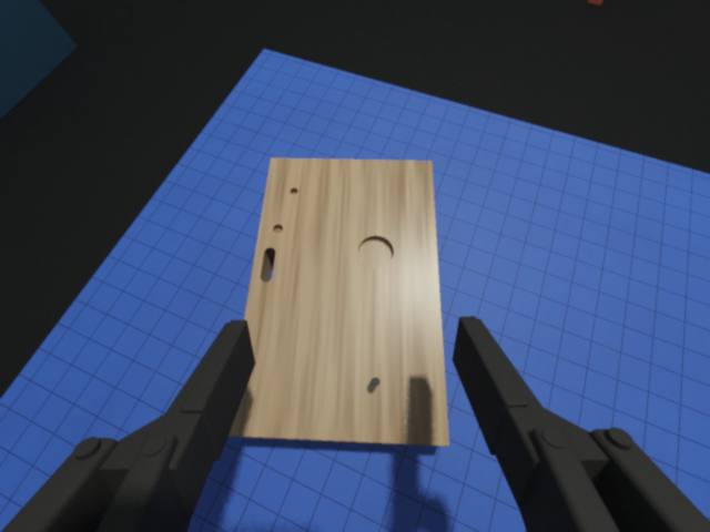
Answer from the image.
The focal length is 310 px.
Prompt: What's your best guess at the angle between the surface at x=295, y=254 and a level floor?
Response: about 0 degrees

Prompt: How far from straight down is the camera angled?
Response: about 21 degrees

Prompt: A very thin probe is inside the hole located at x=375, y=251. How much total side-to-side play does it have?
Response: about 2 cm

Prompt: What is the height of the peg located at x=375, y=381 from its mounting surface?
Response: about 1 cm

